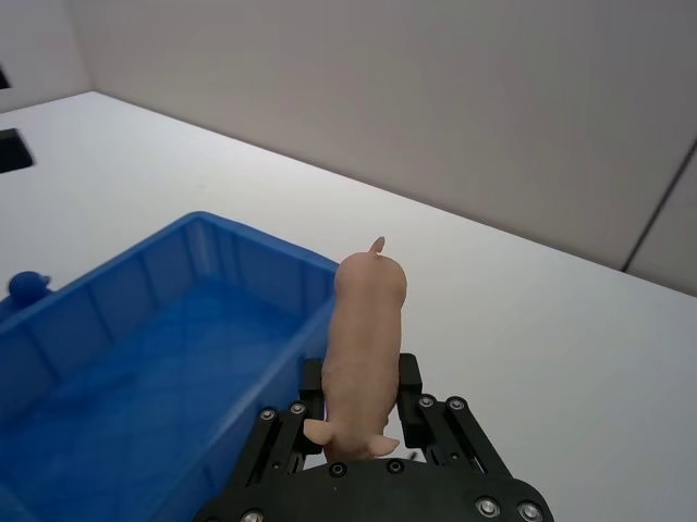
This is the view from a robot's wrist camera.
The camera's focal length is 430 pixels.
Depth reading at the blue box at pixel (164, 273)?
Approximately 375 mm
What's the camera's distance to the blue doll at pixel (27, 285)?
Approximately 352 mm
Along the viewing direction, how far away is the spot at pixel (246, 96)?
Approximately 659 mm
Find which of the spot at pixel (208, 232) and the spot at pixel (164, 377) lies farther from the camera.
The spot at pixel (208, 232)
